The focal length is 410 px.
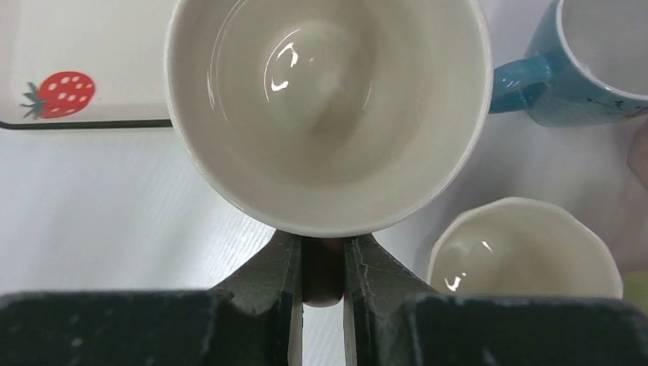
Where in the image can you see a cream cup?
(522, 260)

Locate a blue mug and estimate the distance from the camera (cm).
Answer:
(631, 38), 23.1 cm

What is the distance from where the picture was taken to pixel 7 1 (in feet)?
1.156

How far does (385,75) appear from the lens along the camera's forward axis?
0.130m

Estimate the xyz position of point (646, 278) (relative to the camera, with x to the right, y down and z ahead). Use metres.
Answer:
(0.177, 0.052, 0.221)

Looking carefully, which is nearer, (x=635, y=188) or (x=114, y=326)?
(x=114, y=326)

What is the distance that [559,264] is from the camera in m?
0.209

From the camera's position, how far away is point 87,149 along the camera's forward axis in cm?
32.9

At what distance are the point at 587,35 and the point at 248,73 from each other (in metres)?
0.236

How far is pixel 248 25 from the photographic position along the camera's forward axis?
115 mm

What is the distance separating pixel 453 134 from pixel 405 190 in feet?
0.064

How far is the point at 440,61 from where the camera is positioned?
11.3cm

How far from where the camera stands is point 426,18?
11.1cm

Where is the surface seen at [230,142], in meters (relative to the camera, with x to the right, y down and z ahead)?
(-0.026, -0.011, 0.113)

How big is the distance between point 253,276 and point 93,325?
0.174ft

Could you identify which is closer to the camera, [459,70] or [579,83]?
[459,70]

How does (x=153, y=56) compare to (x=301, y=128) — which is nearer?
(x=301, y=128)

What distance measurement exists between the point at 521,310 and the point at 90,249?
0.351 meters

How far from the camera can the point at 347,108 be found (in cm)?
13.4
